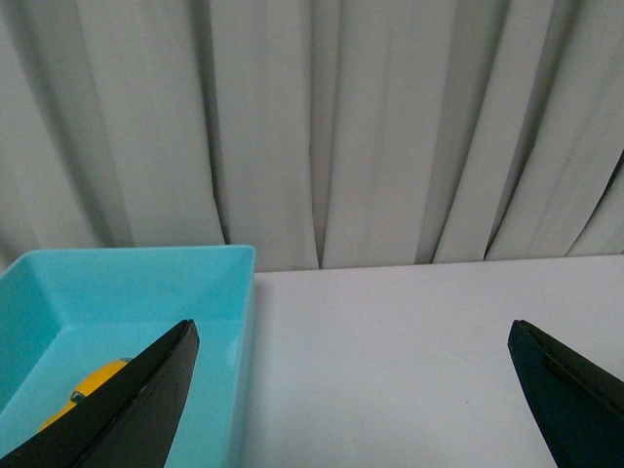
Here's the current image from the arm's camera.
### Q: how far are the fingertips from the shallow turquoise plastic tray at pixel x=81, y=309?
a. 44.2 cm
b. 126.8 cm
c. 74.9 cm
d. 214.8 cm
a

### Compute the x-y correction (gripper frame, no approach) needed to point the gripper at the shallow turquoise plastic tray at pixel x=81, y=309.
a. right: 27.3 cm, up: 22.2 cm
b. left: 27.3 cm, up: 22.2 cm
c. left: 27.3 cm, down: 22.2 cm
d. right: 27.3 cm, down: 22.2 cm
c

